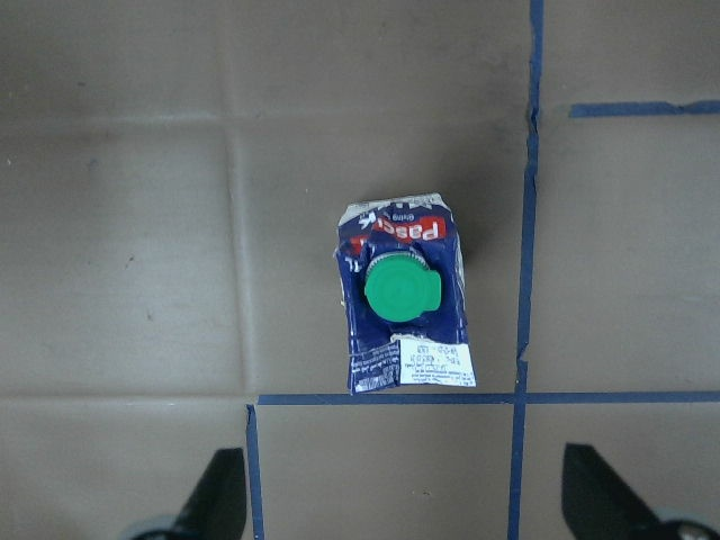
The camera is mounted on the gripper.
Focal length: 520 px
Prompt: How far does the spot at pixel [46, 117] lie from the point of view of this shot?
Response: about 419 mm

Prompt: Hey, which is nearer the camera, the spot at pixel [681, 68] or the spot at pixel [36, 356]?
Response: the spot at pixel [681, 68]

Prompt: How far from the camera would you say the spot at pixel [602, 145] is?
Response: about 402 mm

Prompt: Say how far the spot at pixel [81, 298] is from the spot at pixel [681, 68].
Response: about 515 mm

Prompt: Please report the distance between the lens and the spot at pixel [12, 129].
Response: about 423 mm

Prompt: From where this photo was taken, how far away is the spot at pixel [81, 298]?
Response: about 451 mm

